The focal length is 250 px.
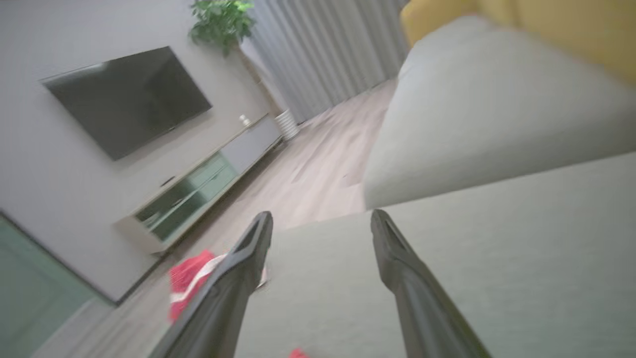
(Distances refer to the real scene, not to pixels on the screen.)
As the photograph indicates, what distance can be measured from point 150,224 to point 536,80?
2.321 metres

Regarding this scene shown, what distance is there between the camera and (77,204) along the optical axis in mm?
1739

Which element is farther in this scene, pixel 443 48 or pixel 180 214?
pixel 180 214

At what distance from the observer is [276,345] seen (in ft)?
1.001

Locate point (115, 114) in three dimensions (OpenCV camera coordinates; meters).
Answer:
(-1.695, -0.703, 1.997)

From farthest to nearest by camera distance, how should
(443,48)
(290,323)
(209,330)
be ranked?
(443,48), (290,323), (209,330)

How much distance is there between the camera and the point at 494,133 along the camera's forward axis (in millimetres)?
478

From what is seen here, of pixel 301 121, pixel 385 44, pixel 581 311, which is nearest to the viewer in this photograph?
pixel 581 311

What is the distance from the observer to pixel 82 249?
1.713 meters

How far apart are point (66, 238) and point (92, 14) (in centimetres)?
197.3

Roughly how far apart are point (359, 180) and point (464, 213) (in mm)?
1099

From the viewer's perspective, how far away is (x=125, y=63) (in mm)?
2134

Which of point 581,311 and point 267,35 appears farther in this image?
point 267,35

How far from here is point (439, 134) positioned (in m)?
0.575

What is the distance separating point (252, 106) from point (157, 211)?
2.087 metres

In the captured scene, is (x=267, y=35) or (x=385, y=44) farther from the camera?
(x=267, y=35)

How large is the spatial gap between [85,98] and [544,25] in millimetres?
2818

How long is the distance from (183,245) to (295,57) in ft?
10.121

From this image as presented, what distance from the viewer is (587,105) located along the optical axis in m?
0.407

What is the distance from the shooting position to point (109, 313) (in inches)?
70.85

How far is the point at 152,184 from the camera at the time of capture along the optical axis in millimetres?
2191

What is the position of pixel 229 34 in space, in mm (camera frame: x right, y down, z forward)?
(-1099, -2039, 2988)

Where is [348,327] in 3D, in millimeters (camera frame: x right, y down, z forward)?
(34, 144, 272)
